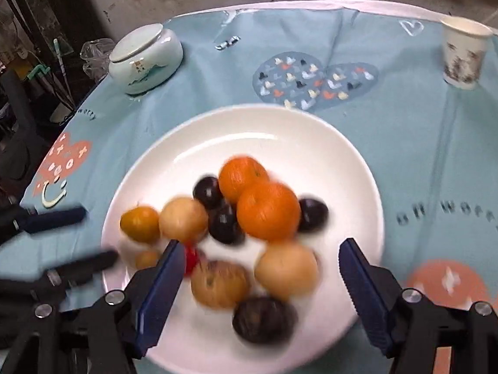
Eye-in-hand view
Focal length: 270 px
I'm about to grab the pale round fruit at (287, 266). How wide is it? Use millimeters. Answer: Approximately 44 millimeters.
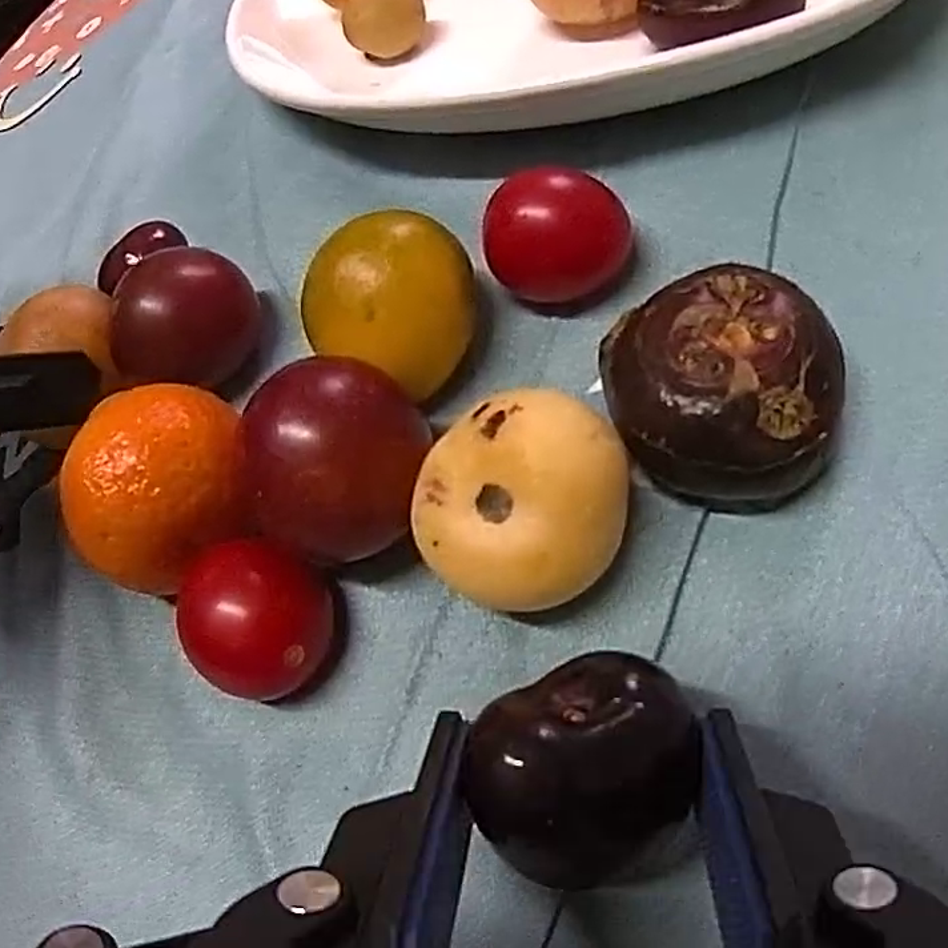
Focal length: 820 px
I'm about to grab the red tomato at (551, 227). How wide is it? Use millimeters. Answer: Approximately 31 millimeters.
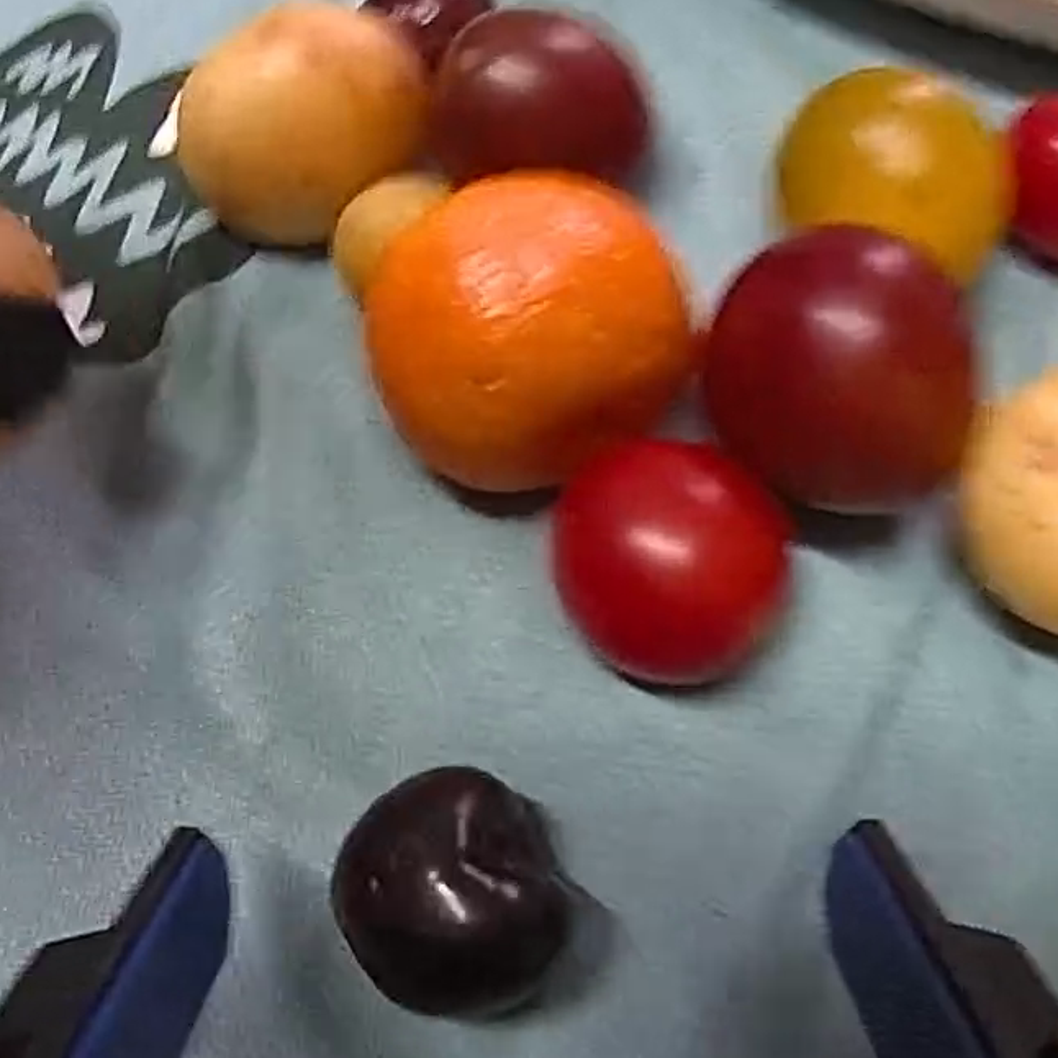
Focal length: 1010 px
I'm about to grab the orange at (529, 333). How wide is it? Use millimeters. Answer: Approximately 43 millimeters.
